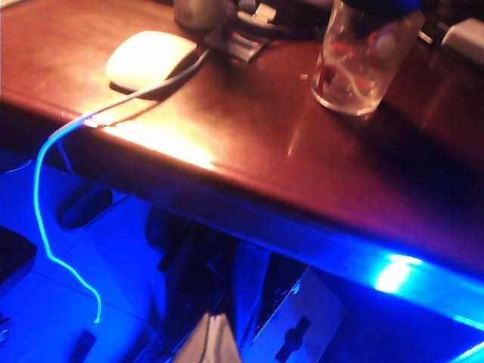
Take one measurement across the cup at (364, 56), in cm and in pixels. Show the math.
Real size ≈ 7.2 cm
Opposite edges: (322, 45), (398, 66)
Size in the image = √((398 - 322)² + (66 - 45)²) = 79 px
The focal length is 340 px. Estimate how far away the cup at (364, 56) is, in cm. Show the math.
Depth = focal length · real size / size in the image = 340 · 7.2 / 79 = 31.0 cm
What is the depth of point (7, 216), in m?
1.06
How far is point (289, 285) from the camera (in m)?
0.75
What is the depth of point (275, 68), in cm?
38.7
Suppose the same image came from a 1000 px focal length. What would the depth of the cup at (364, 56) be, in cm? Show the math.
Depth = focal length · real size / size in the image = 1000 · 7.2 / 79 = 91.1 cm
